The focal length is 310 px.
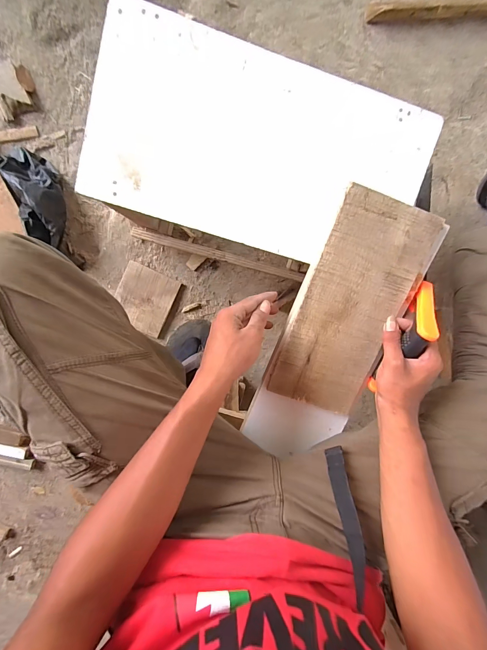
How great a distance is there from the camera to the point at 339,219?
0.39 meters

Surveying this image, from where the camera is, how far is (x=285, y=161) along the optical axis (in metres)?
0.40

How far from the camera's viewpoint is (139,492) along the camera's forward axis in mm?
287

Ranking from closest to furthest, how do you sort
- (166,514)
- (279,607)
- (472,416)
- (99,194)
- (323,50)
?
(279,607) → (166,514) → (99,194) → (472,416) → (323,50)

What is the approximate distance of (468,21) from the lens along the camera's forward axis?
0.64m

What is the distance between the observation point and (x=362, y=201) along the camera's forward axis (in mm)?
382

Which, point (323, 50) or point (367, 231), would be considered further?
point (323, 50)

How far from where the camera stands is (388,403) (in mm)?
396

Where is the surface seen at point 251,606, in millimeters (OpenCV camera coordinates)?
(6, 229, 245)

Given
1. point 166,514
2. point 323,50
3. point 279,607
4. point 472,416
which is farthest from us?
point 323,50

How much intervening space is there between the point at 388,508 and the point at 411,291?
0.904 ft

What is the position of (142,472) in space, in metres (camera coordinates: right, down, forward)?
(-0.099, 0.144, 0.296)

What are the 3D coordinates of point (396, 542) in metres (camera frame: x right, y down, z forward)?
(0.175, 0.251, 0.352)

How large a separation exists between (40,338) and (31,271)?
0.216 feet

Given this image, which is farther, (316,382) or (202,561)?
(316,382)

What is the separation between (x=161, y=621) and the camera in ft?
0.84

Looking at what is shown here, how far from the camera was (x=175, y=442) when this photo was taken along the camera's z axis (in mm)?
309

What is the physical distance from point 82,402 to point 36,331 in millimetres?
83

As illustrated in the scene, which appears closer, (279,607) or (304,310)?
(279,607)

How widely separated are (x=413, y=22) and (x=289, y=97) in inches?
18.48

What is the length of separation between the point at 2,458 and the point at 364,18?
117.8 centimetres

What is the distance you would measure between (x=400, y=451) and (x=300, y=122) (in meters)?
0.42

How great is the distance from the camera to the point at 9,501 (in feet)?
2.25
